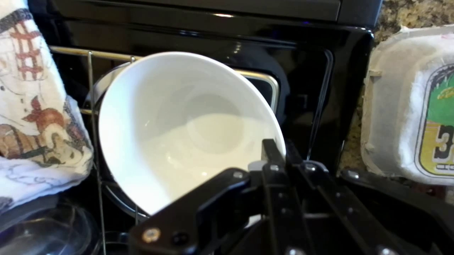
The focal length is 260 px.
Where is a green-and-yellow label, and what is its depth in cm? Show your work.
Pixel: (434, 160)
Opposite edges: (434, 72), (434, 174)
Size in the image = 174 - 72 = 102 px
Actual size ~ 6.5 cm
Depth = focal length * actual size / size in the image = 260 * 6.5 / 102 = 16.6 cm
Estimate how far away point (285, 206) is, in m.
0.092
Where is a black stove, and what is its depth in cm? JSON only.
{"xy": [293, 41], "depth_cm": 20.6}
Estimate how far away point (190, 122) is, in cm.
20.7
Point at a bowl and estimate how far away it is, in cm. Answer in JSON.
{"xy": [188, 120], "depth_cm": 20.6}
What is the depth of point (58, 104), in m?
0.252
